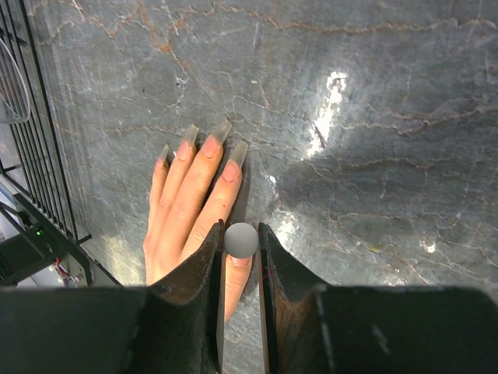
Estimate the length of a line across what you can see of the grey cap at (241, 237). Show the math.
Physical span ~ 1.5 cm
Opposite edges: (241, 223), (241, 258)
Span in the image = 258 - 223 = 35 px
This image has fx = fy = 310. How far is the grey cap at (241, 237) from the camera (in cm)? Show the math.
Distance from the camera = focal length * physical span / span in the image = 310 * 1.5 / 35 = 13.3 cm
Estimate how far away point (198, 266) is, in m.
0.09
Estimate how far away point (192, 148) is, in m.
0.18
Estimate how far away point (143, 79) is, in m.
0.19
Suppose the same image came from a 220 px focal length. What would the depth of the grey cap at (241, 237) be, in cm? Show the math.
Distance from the camera = focal length * physical span / span in the image = 220 * 1.5 / 35 = 9.4 cm
